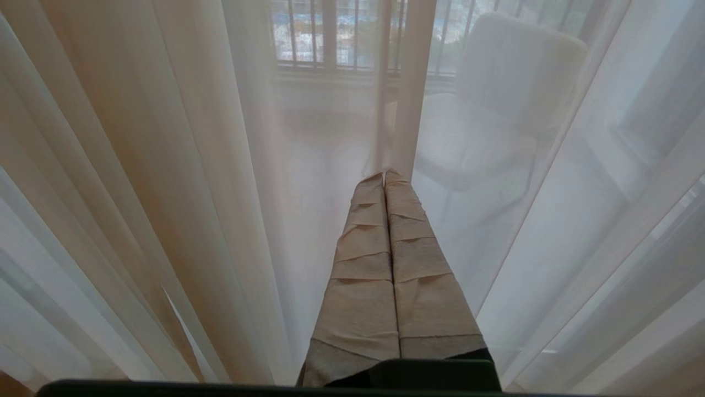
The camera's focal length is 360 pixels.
depth of the point at (339, 96)
Give it in inches.
13.3
